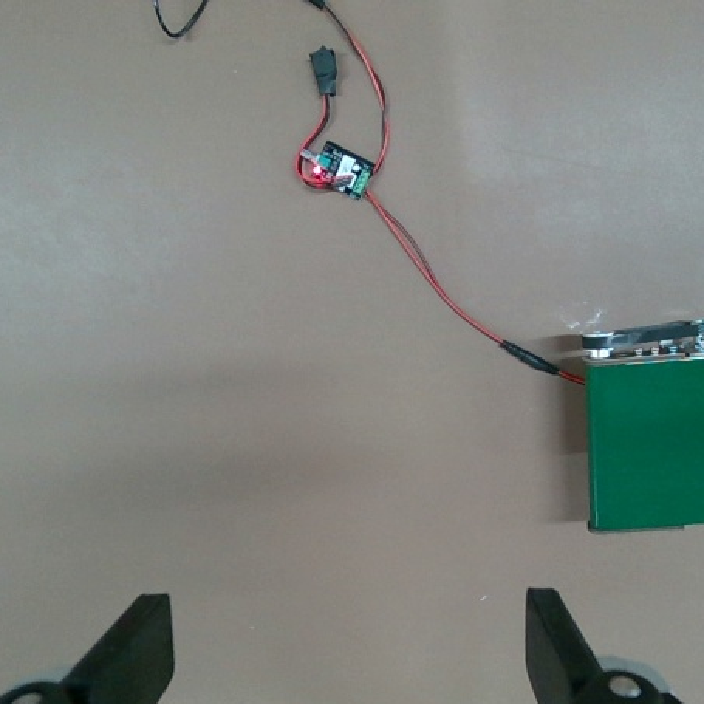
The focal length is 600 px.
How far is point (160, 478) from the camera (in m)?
0.613
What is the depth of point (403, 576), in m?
0.621
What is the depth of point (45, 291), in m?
0.580
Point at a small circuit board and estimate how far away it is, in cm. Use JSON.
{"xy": [339, 161], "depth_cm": 53.5}
